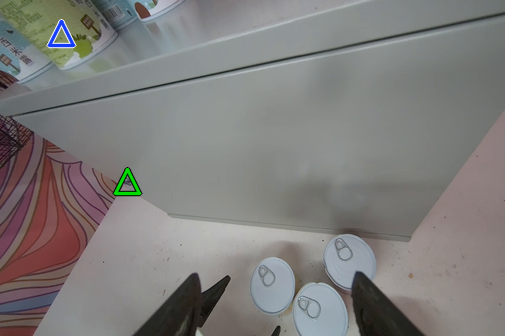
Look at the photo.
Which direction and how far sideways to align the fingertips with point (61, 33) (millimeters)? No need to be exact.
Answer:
left 206
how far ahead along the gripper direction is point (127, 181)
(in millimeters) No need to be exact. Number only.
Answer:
265
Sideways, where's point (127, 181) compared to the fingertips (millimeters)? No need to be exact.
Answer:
left 265
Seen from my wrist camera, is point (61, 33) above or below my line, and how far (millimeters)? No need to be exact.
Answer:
up 113
